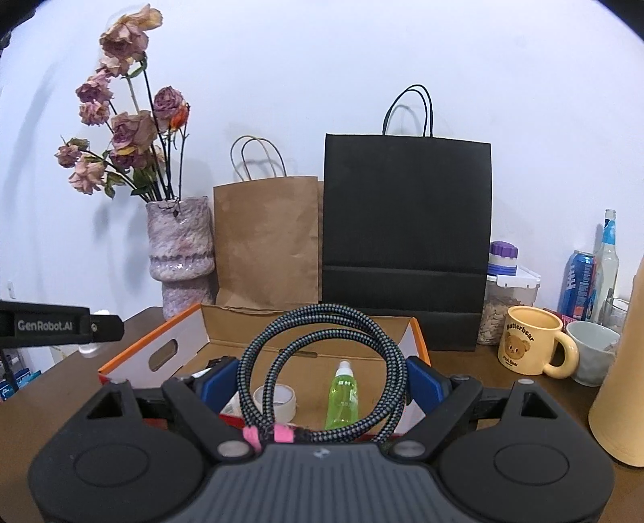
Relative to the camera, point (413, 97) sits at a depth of 444 millimeters.
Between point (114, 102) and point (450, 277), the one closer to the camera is point (450, 277).
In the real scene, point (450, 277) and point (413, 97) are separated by 333 millimeters, point to point.
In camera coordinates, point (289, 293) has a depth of 508 millimeters.
